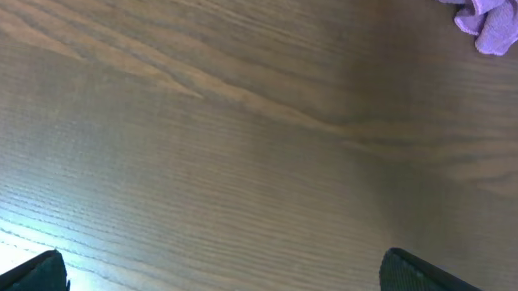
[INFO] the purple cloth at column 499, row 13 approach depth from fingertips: 10 in
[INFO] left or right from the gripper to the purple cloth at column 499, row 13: Right
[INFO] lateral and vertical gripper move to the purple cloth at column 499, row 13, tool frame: Right by 10 in and up by 3 in
